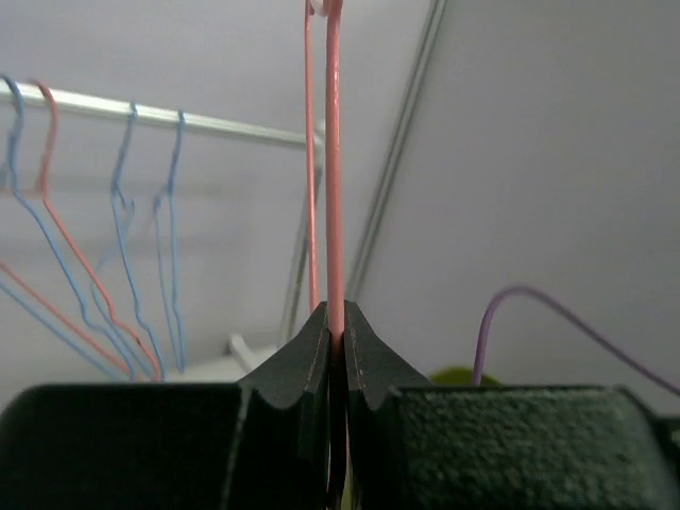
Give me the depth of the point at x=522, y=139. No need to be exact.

around 31 in

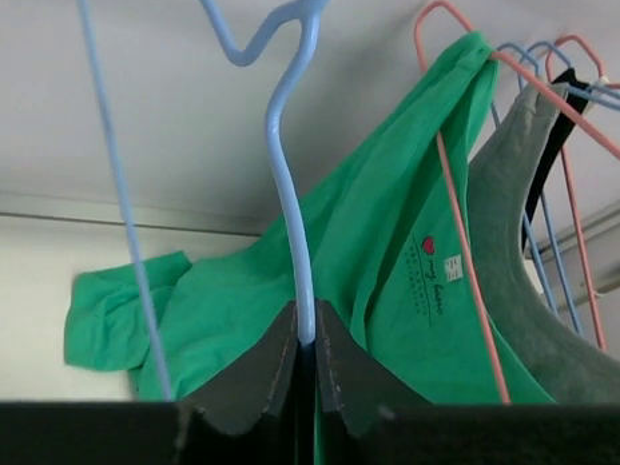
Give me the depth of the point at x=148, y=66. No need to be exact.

around 16 in

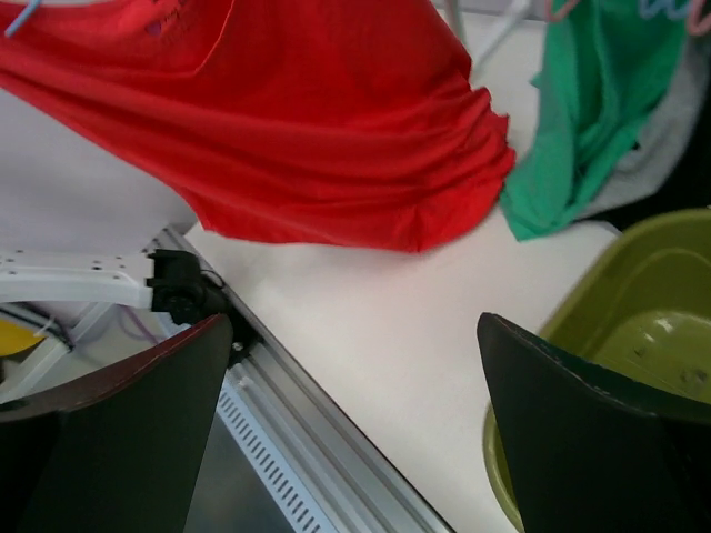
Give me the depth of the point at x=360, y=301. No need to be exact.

around 24 in

